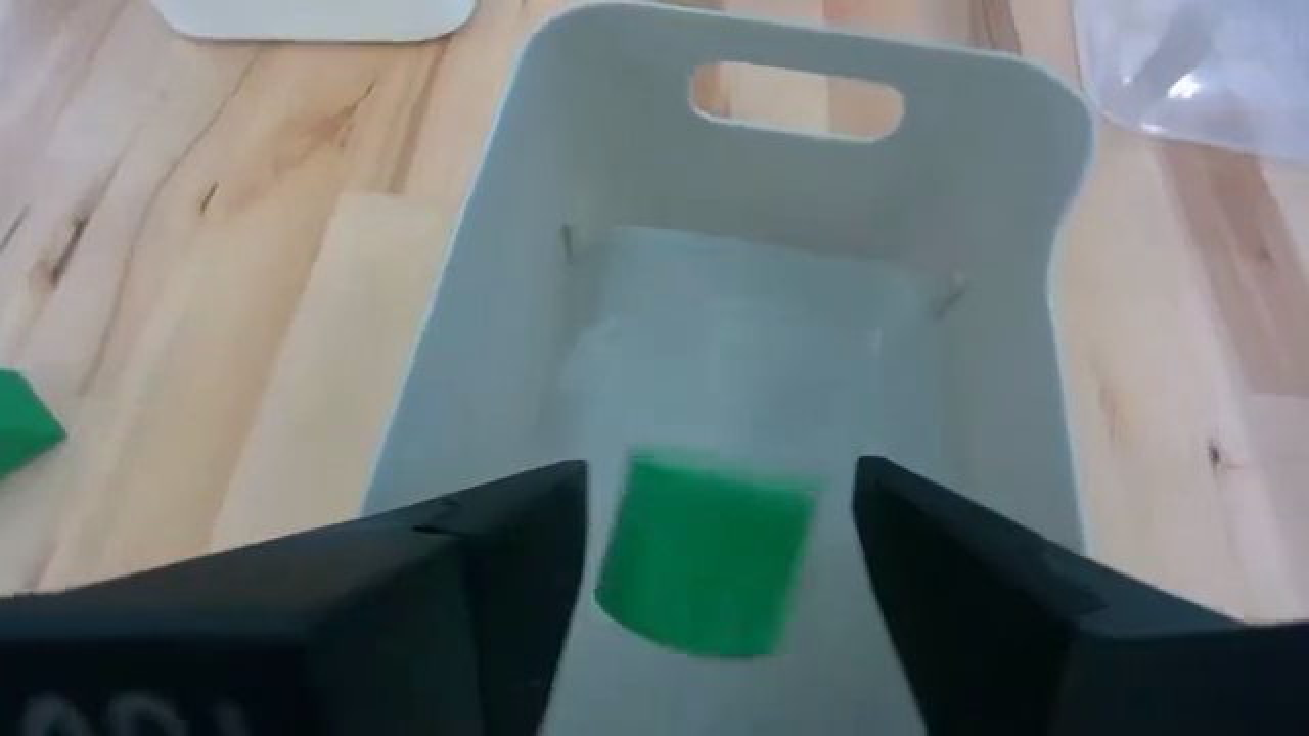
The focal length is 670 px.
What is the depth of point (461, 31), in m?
0.27
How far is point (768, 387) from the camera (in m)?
0.21
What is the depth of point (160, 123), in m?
0.24
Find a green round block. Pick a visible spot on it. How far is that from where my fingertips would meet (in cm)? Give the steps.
Where the fingertips would meet: at (722, 490), depth ≈ 11.0 cm
Green round block: at (710, 524), depth ≈ 9.9 cm
Ahead = object depth - fingertip depth = 9.9 - 11.0 = -1.1 cm
Right of the fingertips ≈ -0.3 cm
Down from the fingertips ≈ 0.3 cm
Total distance = √(ahead² + right² + down²) = √((-1.1)² + (-0.3)² + 0.3²) = 1.2 cm
